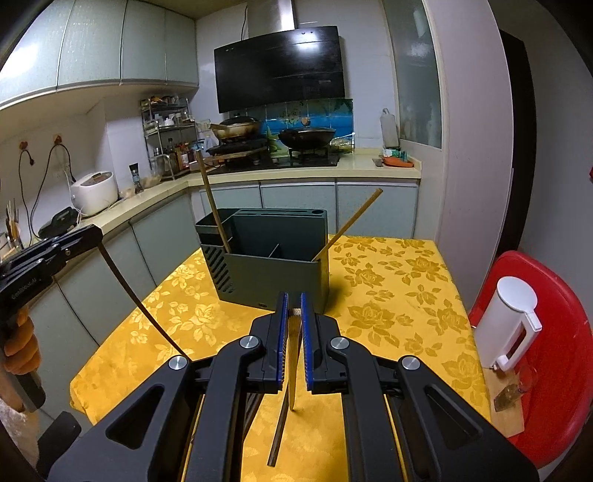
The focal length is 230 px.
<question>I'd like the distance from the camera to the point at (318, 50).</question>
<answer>It's about 1004 millimeters away.</answer>
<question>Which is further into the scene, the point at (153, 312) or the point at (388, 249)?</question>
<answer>The point at (388, 249) is the farther one.</answer>
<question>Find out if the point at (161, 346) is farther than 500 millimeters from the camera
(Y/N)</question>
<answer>N</answer>
